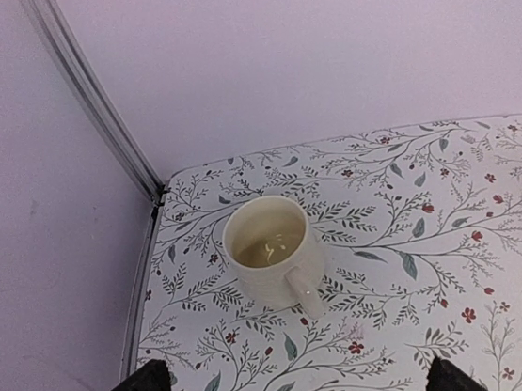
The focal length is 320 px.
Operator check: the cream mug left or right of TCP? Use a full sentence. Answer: Relative to the gripper, the cream mug is on the left.
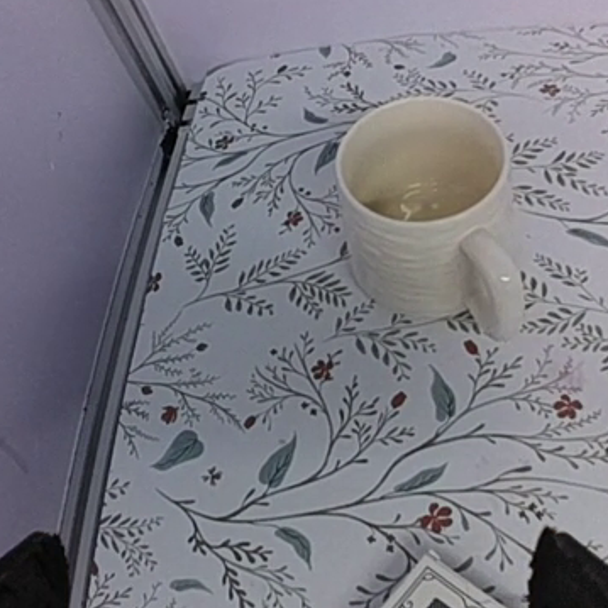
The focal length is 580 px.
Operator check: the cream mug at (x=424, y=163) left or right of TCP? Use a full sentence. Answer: Relative to the gripper, the cream mug is on the right.
